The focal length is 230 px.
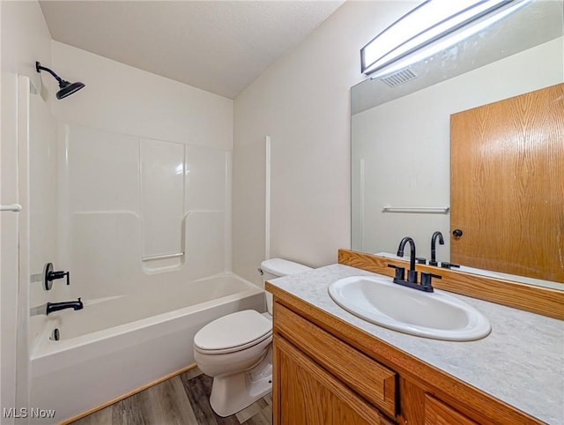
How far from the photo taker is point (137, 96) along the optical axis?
1.97 metres

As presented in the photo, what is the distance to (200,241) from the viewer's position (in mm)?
2311

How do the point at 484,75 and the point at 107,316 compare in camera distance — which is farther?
the point at 107,316

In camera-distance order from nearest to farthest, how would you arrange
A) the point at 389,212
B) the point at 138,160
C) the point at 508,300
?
the point at 508,300, the point at 389,212, the point at 138,160

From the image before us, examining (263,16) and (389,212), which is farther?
(263,16)

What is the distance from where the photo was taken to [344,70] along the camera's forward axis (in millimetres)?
1336

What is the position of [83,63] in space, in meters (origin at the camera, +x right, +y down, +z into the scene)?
(-1.52, -1.14, 1.73)

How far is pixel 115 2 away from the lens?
130 cm

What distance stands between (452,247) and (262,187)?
146 centimetres

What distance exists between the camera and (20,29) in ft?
3.57

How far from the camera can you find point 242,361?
1242mm

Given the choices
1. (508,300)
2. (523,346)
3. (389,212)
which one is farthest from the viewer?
(389,212)

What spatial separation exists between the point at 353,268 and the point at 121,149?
203cm

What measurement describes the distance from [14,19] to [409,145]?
6.24ft

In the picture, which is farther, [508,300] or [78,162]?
[78,162]

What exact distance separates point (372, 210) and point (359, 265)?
31 centimetres

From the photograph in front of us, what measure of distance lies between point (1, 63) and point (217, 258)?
6.29 ft

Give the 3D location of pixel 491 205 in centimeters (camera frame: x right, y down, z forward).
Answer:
(78, -2, 84)

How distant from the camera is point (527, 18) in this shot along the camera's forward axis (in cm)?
78

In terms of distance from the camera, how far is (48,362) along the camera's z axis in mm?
1141

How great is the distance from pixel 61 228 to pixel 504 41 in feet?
8.75

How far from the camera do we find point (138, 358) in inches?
54.9

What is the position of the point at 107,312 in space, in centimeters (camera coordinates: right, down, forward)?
(-138, 79, 179)
